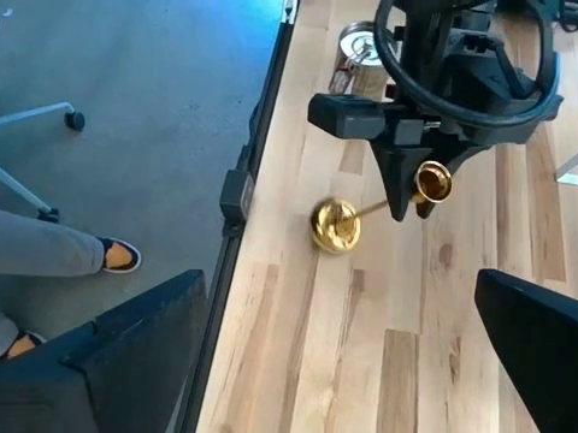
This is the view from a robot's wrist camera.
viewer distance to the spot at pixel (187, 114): 1.57 m
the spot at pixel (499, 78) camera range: 0.23 m
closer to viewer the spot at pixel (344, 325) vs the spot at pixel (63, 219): the spot at pixel (344, 325)
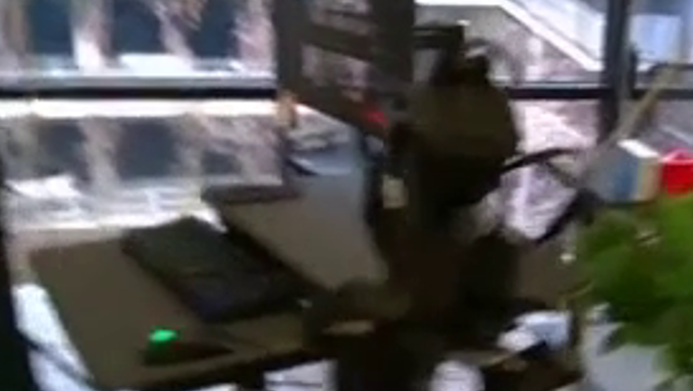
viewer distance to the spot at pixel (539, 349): 0.51 m
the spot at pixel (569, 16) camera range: 3.91 m
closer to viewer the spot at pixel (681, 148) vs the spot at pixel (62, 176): the spot at pixel (681, 148)
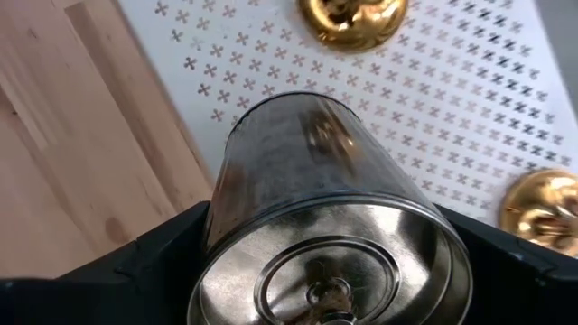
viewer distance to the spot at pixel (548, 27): 0.20 m
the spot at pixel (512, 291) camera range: 0.07 m
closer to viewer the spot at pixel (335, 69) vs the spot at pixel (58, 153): the spot at pixel (335, 69)
